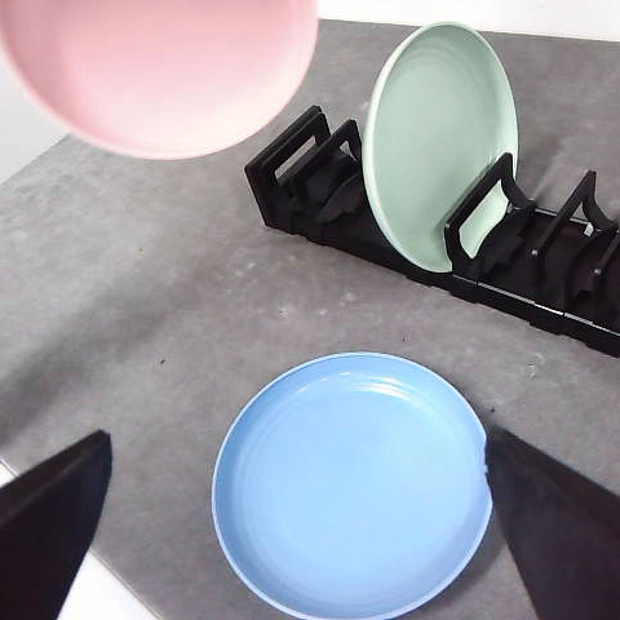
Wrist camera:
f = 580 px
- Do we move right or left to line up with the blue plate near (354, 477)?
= right
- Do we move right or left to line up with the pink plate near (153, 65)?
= left
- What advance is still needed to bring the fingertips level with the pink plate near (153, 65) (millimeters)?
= 301
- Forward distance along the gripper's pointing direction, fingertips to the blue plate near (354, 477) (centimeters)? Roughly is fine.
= 25
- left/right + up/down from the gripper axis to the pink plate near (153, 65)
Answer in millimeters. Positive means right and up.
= -93, 82
